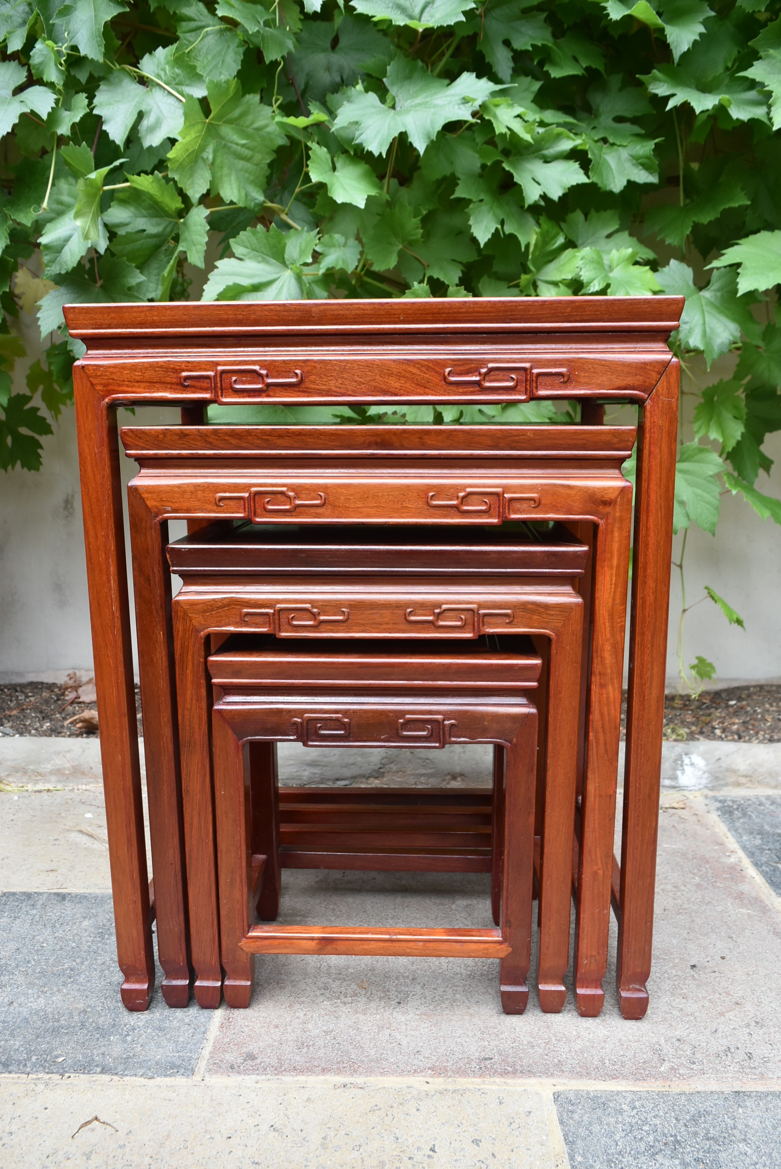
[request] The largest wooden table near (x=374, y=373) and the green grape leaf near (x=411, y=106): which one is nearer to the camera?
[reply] the largest wooden table
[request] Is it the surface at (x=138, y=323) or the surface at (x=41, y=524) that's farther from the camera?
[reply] the surface at (x=41, y=524)
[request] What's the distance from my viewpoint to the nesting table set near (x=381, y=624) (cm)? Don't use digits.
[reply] ninety-two centimetres
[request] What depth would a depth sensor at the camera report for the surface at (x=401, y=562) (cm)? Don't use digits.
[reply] ninety-two centimetres
